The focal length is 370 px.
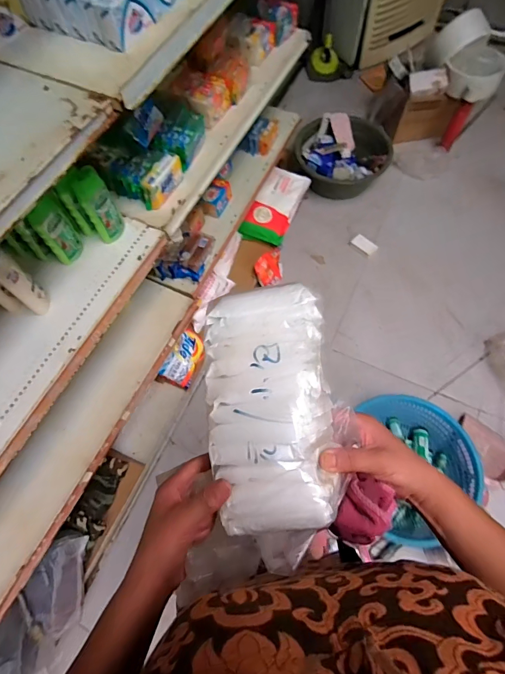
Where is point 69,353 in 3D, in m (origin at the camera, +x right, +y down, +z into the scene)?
(-0.356, 0.032, 0.717)

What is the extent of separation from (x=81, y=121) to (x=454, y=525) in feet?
2.306

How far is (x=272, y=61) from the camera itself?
107.1 cm

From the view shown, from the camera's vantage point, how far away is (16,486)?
2.832 feet

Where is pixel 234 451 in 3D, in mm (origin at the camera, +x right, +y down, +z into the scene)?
(-17, 109, 350)

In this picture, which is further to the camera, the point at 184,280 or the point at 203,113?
the point at 184,280

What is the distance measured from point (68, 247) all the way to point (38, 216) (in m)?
0.090

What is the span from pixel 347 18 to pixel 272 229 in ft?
4.321

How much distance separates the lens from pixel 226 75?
3.203 feet

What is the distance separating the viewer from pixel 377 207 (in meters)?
1.649

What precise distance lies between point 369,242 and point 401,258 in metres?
0.153

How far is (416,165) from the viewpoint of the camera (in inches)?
66.74

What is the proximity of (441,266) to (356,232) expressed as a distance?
1.270 ft

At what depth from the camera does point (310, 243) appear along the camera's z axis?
1617mm

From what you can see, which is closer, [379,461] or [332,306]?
[379,461]

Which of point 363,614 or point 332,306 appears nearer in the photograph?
point 363,614

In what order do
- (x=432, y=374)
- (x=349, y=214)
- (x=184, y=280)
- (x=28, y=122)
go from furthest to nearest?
(x=349, y=214), (x=432, y=374), (x=184, y=280), (x=28, y=122)

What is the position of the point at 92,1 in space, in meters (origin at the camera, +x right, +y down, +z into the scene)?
(-0.251, -0.524, 0.577)

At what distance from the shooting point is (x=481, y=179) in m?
1.739

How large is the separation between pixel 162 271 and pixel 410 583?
38.57 inches

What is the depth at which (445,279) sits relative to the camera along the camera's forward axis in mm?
1553

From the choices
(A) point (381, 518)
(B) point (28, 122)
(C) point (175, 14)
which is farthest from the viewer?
(C) point (175, 14)

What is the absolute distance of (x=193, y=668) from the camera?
21.7 cm
